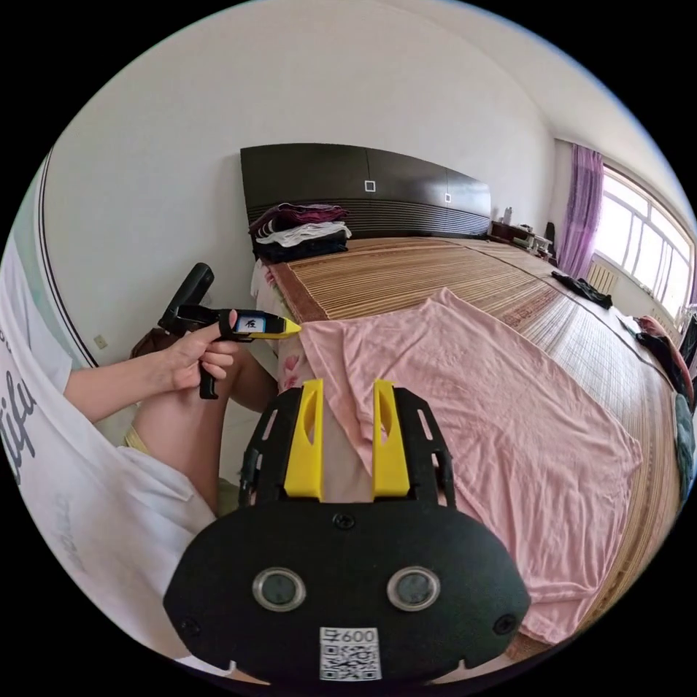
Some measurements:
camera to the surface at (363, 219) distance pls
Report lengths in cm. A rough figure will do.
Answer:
127 centimetres
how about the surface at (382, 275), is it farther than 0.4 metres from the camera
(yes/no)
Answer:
Yes
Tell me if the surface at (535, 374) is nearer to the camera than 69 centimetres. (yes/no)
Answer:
Yes
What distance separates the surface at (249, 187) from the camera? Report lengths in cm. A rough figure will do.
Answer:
91 centimetres
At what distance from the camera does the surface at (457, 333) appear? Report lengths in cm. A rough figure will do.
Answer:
40 centimetres
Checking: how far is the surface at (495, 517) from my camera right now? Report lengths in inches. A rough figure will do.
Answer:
6 inches
